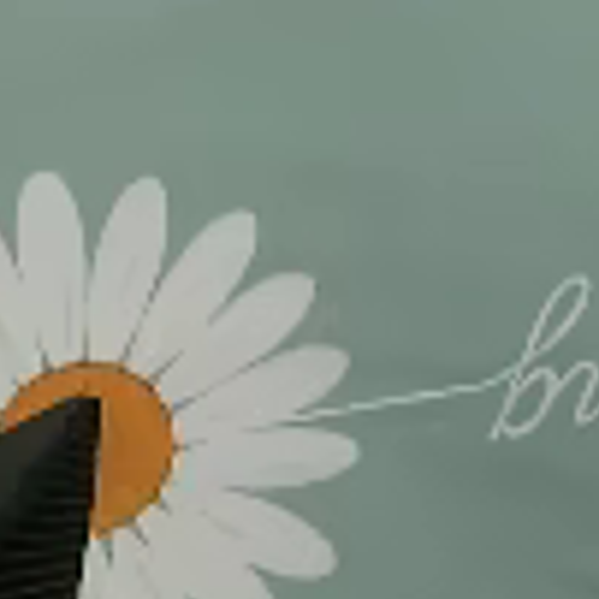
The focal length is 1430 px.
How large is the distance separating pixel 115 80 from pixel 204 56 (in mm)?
20

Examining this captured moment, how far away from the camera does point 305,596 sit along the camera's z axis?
1.050ft

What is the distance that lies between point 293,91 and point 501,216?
5.7 centimetres

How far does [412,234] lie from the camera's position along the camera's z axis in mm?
321

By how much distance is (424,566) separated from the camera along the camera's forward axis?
0.329 meters

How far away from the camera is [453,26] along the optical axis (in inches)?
12.60

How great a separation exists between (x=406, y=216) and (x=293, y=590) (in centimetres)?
8.7

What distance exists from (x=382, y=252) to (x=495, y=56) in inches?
2.07

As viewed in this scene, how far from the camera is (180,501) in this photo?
1.016 feet

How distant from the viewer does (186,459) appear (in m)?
0.309

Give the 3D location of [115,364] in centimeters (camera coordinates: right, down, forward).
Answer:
(-3.8, 1.4, 30.3)

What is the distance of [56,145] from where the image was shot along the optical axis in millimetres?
296

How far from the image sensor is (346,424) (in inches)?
12.58

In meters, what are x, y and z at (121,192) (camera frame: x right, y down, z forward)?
(-0.037, -0.022, 0.301)

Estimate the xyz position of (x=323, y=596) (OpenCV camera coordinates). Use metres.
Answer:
(0.005, 0.066, 0.322)

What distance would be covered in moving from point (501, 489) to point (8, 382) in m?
0.115

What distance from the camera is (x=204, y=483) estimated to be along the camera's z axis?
31.1cm

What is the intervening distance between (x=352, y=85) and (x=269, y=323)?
2.19 inches
